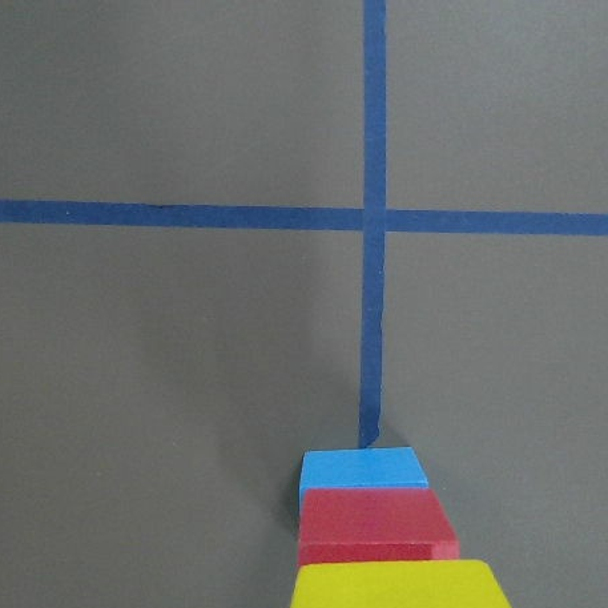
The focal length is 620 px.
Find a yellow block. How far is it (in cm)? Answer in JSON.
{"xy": [385, 599], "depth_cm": 14.6}
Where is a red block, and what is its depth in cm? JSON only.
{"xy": [349, 524], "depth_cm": 19.7}
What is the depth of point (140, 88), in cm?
27.1
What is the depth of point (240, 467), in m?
0.28
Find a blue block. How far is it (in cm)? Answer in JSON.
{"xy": [367, 466], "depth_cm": 26.0}
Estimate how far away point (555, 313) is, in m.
0.28
